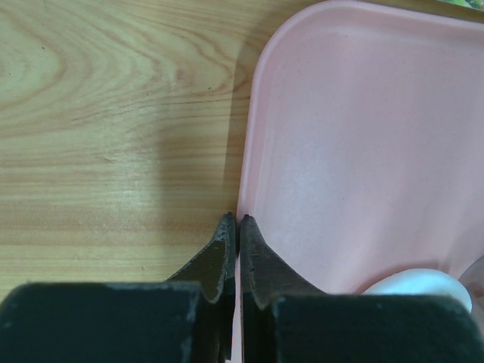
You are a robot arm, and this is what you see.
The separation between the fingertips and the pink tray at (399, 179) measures 0.081 m.
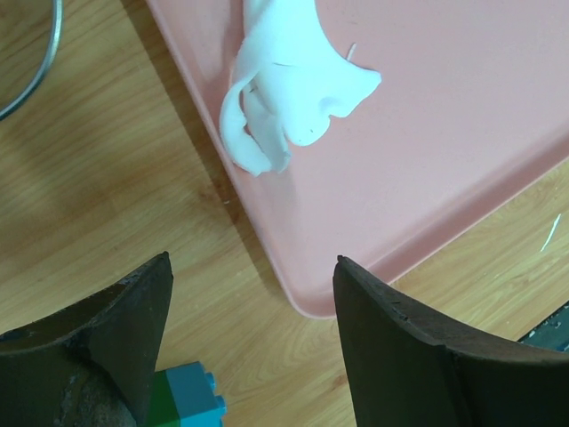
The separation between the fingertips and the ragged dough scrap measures 0.074 m.
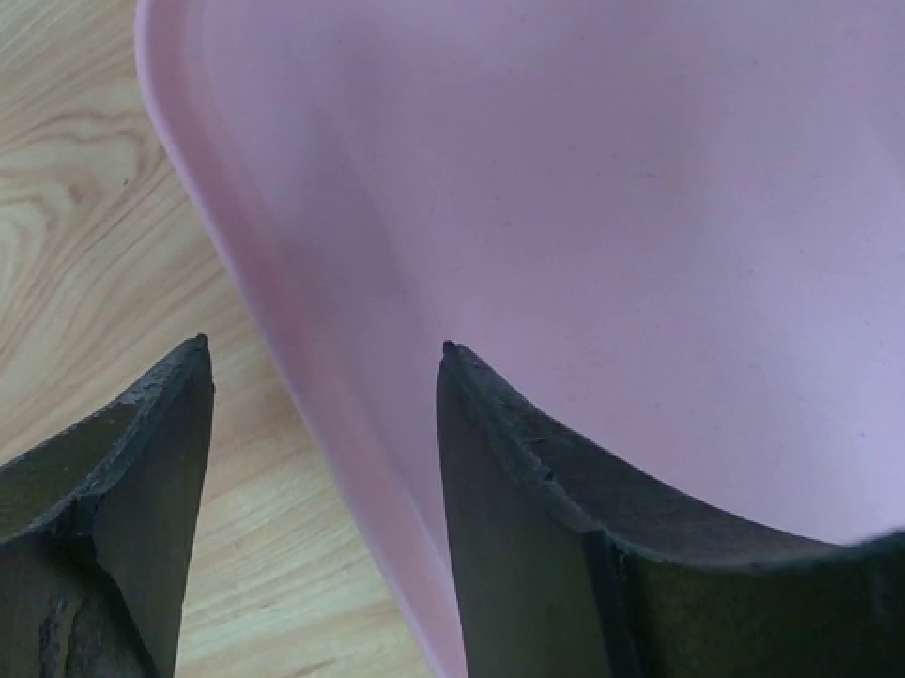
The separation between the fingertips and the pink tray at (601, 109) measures 0.069 m.
